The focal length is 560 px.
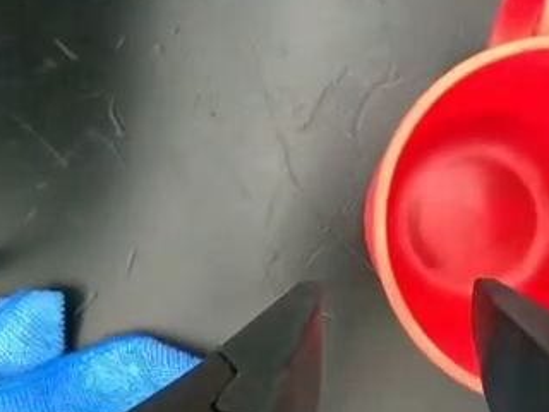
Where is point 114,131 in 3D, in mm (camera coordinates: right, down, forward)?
(-61, -29, 226)

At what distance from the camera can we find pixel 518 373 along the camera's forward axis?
0.08 metres

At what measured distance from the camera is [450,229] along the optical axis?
196mm

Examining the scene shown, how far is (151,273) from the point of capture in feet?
0.73

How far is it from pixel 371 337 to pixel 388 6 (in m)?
0.13

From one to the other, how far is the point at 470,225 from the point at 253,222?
0.08 metres

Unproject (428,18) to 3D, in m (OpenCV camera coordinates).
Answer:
(0.061, -0.074, 0.213)

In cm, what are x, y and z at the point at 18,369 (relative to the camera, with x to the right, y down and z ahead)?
(-9.2, 5.9, 21.4)

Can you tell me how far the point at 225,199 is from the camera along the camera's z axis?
221 mm

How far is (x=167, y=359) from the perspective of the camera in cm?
21.2

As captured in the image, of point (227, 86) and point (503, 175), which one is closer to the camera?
point (503, 175)

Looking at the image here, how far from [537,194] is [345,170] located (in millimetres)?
72

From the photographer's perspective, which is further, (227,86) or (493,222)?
(227,86)

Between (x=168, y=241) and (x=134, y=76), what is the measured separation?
6.6 cm

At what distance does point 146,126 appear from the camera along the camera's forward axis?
22.5 cm

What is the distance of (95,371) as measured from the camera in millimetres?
216

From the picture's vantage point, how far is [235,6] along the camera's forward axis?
22.2 centimetres

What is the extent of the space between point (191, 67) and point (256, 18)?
0.105 feet

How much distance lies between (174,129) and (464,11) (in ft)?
0.40

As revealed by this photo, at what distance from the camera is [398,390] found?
0.21 m

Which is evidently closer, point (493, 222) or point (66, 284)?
point (493, 222)
